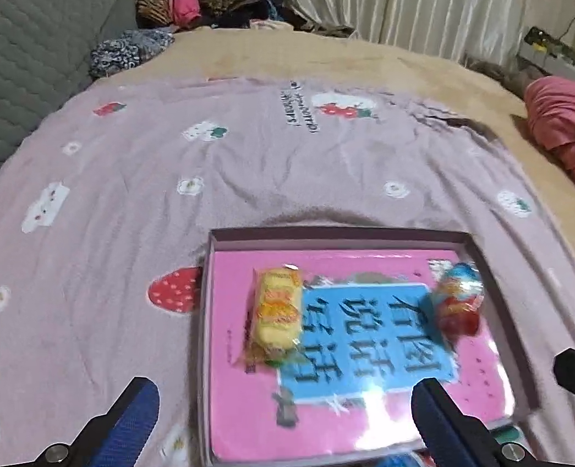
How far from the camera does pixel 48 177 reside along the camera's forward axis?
0.423 m

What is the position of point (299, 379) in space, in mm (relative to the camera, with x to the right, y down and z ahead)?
(10, 121, 265)

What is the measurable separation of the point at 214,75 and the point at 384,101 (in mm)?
404

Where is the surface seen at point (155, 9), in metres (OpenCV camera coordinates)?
(-0.570, -1.024, 1.192)

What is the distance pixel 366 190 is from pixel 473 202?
17.2 centimetres

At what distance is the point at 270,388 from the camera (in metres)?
0.258

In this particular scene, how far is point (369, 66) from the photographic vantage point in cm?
96.9

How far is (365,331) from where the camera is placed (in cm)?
30.2

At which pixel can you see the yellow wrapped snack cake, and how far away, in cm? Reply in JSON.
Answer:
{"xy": [276, 315], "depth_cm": 27.7}

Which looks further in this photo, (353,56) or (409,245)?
(353,56)

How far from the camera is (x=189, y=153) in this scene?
0.473 m

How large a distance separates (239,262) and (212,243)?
0.113 feet

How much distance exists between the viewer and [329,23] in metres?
2.059

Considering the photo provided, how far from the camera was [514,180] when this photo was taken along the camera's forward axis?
53.5cm

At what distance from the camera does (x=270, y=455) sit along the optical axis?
217 mm

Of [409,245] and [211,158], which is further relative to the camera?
[211,158]

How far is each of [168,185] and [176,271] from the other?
5.52 inches

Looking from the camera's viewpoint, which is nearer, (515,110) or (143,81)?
(143,81)
